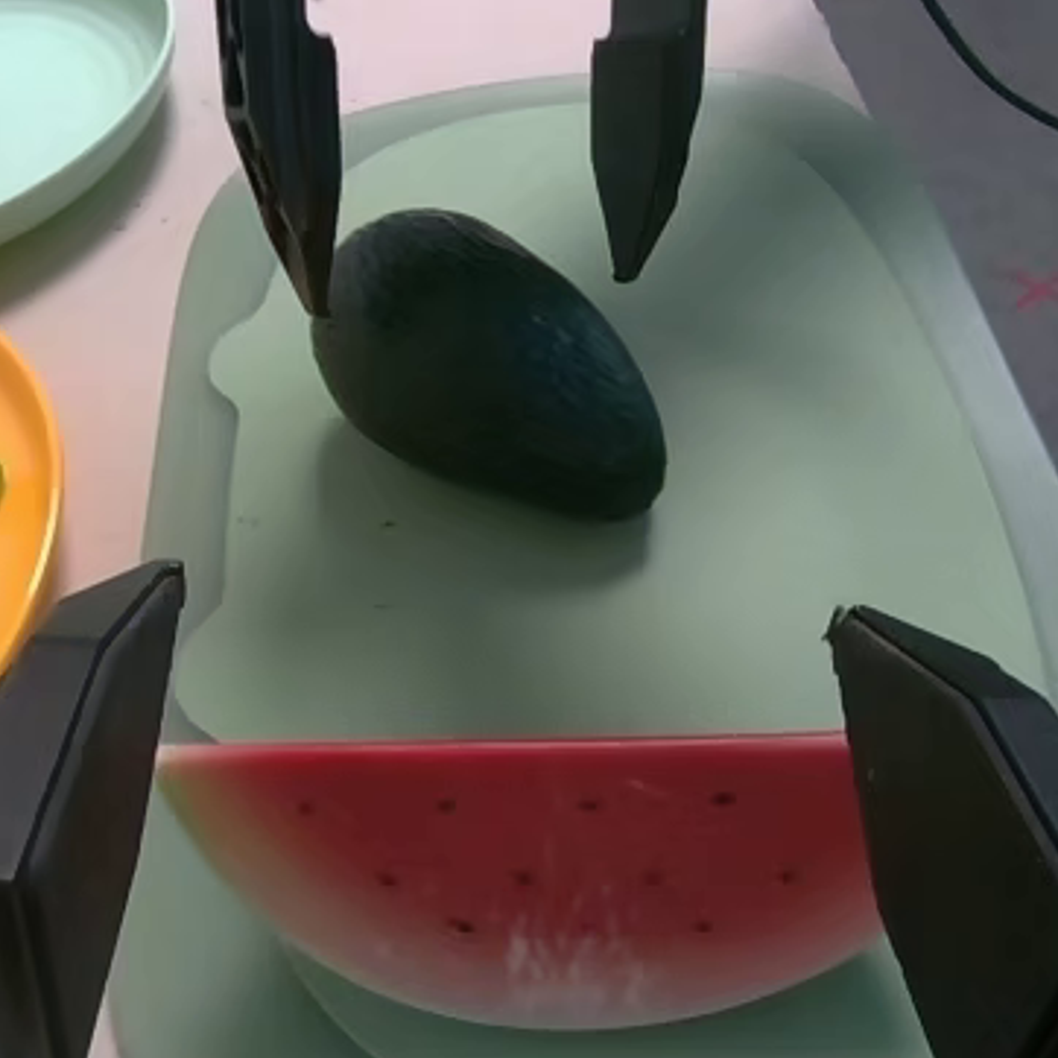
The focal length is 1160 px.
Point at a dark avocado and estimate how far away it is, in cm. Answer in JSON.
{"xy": [463, 355], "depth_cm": 25.5}
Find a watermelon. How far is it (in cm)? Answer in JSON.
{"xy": [615, 881], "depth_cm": 15.4}
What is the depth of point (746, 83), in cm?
36.3
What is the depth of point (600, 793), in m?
0.145
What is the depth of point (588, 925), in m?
0.160
